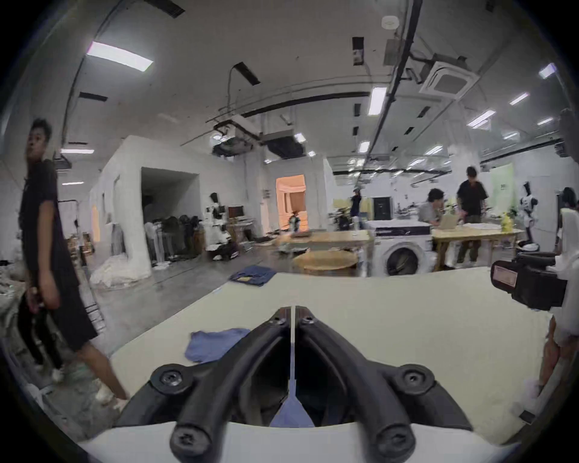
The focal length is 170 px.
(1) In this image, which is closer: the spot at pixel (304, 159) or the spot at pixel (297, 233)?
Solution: the spot at pixel (297, 233)
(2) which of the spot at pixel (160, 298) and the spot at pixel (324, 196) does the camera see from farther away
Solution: the spot at pixel (324, 196)
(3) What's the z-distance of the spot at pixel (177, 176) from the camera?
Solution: 13 ft
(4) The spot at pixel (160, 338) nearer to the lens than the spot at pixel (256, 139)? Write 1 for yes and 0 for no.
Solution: 1
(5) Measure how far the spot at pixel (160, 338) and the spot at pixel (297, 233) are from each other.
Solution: 6 ft
